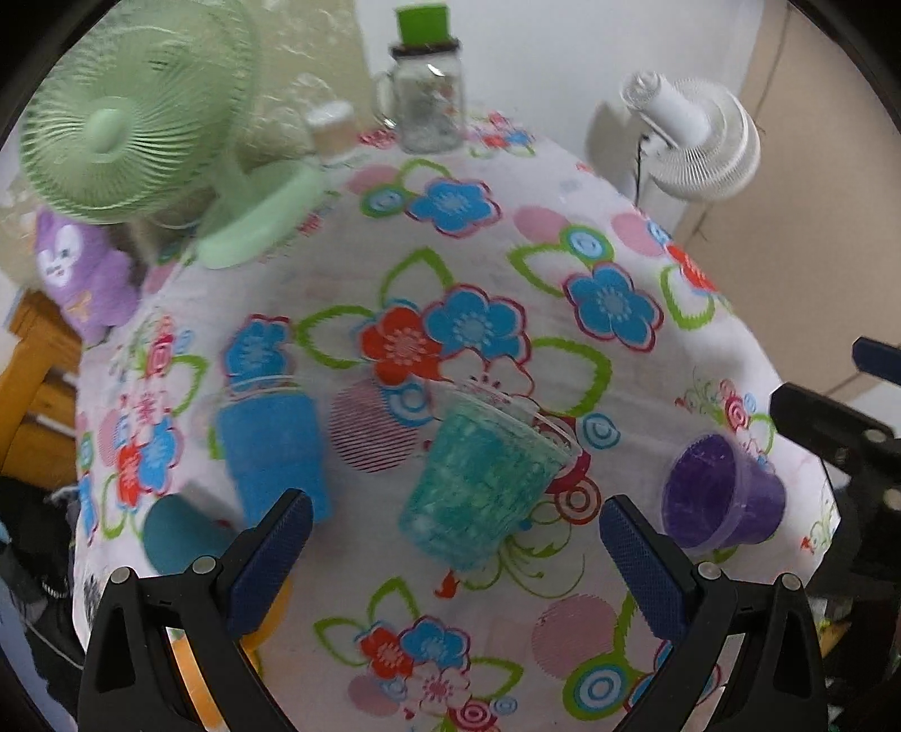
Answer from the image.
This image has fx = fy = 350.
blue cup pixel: (270,444)
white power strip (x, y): Not found
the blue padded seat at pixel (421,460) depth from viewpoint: No blue padded seat visible
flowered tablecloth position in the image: (450,237)
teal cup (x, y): (484,479)
